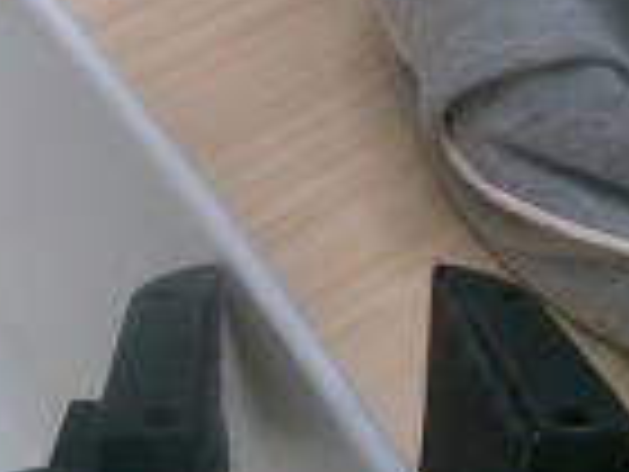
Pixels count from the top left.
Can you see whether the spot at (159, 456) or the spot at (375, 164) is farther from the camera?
I'd go with the spot at (375, 164).
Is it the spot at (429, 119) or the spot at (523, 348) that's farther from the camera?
I'd go with the spot at (429, 119).
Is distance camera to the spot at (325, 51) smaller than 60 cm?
yep
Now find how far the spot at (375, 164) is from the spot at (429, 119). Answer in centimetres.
About 3.1 cm apart.
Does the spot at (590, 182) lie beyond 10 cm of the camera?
yep
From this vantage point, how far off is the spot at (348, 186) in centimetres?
Roughly 23.6 cm.
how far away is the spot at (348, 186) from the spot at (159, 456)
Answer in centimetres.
Just about 16.5 cm.
